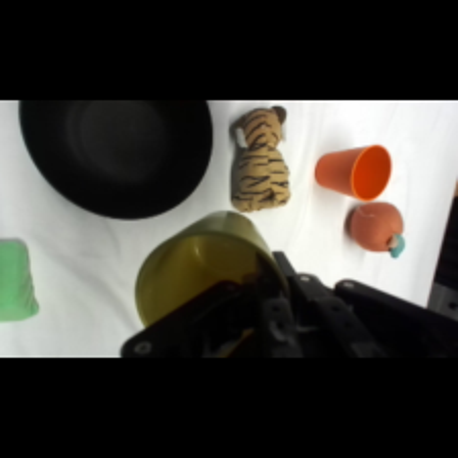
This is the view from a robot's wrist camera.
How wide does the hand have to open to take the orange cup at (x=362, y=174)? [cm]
6.3 centimetres
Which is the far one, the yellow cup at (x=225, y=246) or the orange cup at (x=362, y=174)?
the orange cup
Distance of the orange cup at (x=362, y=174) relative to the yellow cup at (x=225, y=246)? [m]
0.320 metres
